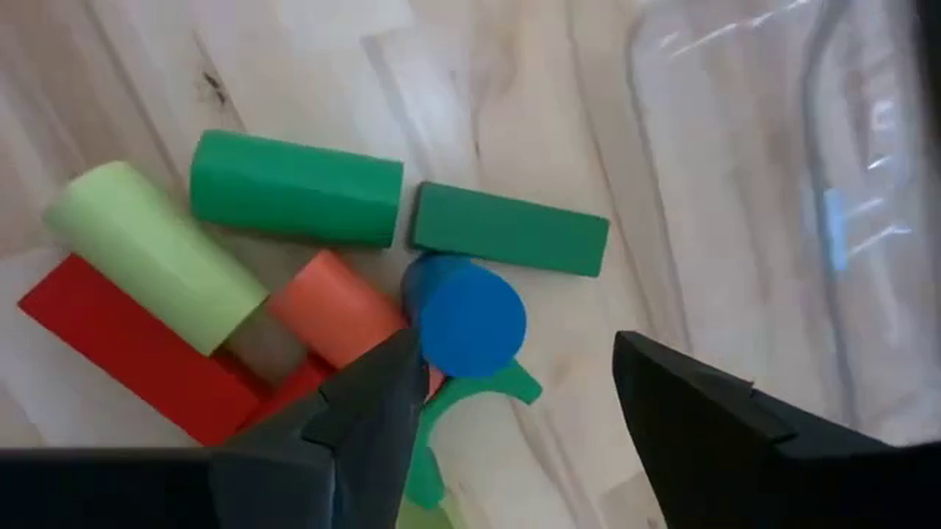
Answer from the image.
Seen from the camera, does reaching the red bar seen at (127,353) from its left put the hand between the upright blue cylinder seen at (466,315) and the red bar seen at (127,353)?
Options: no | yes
no

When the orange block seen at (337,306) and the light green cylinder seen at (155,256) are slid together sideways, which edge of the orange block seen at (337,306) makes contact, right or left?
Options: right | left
left

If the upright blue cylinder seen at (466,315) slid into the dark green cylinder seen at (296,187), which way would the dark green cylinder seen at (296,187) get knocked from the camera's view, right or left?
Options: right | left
left

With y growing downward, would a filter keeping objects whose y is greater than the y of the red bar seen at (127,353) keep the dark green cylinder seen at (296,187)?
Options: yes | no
no

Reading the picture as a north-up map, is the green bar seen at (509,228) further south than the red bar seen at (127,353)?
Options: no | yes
no

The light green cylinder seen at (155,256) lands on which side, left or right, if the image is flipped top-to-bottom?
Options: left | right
left

